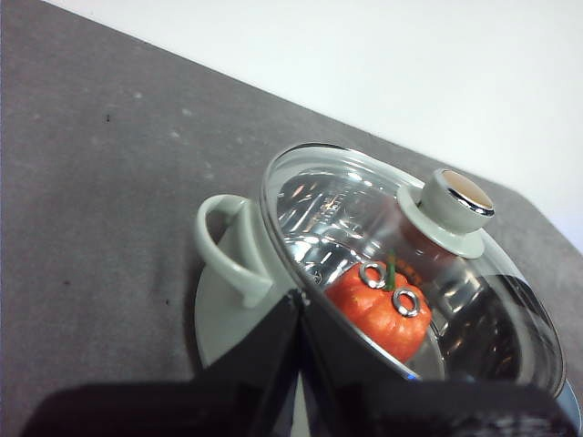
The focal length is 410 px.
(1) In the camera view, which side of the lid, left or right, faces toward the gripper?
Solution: Left.
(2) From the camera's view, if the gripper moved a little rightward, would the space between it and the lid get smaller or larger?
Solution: Smaller.
